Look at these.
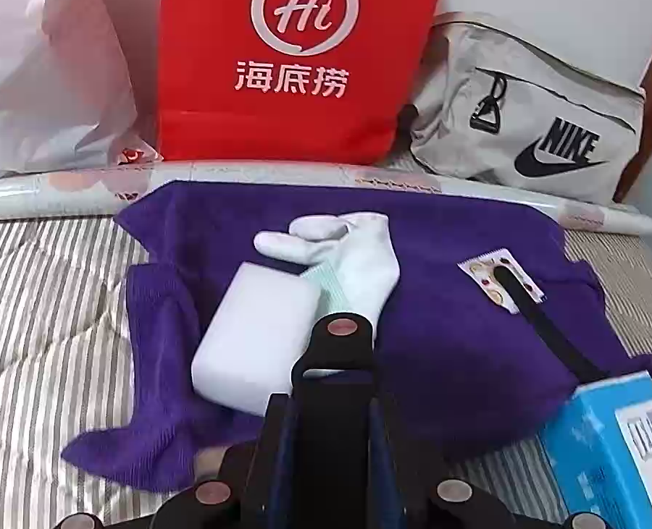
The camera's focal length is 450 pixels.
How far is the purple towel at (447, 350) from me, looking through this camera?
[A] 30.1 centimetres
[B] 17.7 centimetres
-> A
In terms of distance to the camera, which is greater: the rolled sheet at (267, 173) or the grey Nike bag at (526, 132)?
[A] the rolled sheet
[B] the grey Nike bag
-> B
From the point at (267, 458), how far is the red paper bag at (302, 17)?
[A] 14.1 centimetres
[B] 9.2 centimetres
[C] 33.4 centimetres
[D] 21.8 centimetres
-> C
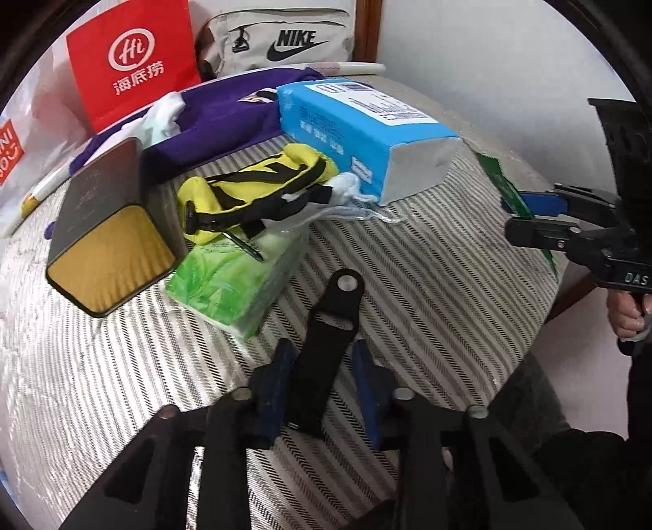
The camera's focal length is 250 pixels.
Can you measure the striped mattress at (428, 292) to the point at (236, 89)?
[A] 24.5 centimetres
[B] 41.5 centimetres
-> B
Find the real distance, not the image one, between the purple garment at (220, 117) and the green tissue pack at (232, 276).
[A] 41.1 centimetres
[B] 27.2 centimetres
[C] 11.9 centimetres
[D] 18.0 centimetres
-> D
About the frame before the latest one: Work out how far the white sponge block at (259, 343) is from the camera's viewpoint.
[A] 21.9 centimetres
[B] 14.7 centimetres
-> A
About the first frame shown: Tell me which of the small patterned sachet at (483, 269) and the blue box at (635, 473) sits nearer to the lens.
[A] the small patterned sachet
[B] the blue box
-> B
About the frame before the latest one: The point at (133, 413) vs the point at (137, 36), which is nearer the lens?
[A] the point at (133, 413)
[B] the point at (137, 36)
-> A
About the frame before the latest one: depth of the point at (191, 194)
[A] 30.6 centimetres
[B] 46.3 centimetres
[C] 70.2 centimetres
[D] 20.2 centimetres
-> A
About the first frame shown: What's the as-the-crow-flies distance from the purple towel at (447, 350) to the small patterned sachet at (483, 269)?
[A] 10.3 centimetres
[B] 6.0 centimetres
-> A
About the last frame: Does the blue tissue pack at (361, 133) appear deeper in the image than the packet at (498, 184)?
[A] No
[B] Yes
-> B
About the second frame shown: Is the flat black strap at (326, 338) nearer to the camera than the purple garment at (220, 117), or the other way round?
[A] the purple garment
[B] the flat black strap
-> B
